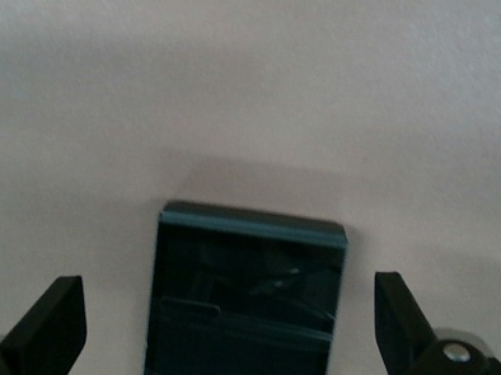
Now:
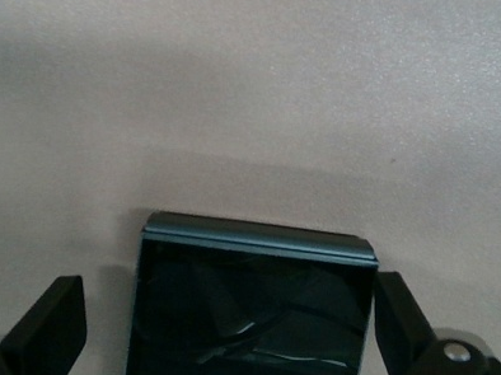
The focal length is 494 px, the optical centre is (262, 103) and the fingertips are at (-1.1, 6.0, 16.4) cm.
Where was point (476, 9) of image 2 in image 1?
[470, 2]
